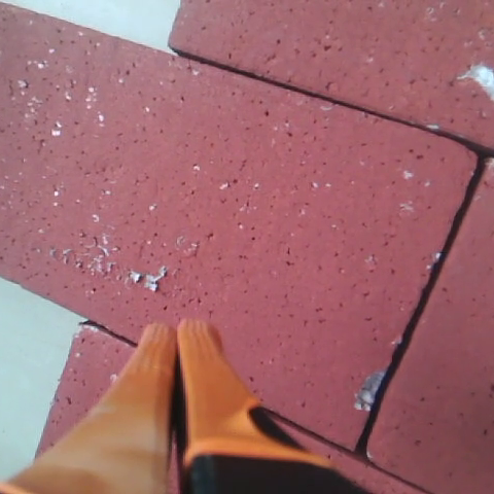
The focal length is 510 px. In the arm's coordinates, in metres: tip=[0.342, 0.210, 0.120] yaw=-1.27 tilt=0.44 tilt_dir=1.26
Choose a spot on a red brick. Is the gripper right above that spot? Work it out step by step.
Red brick: pixel (443, 432)
Spot straight below the gripper: (256, 285)
Gap right in the image ≈ 0.068 m
Gap up in the image ≈ -0.045 m
Image right, in the arm's axes = (cos(yaw), sin(yaw)) = (cos(-1.27), sin(-1.27)) = (0.296, -0.955)
Image up, in the arm's axes = (-sin(yaw), cos(yaw)) = (0.955, 0.296)
Move = gap right × image right + gap up × image up = 0.068 × (0.296, -0.955) + (-0.045) × (0.955, 0.296) = (-0.023, -0.078) m
New position = tip + move = (0.342, 0.210) + (-0.023, -0.078) = (0.319, 0.132) m
Distance to move = √((-0.023)² + (-0.078)²) = 0.081 m
Lined up (within 0.02 m)? 0.081 ≥ 0.02, so no
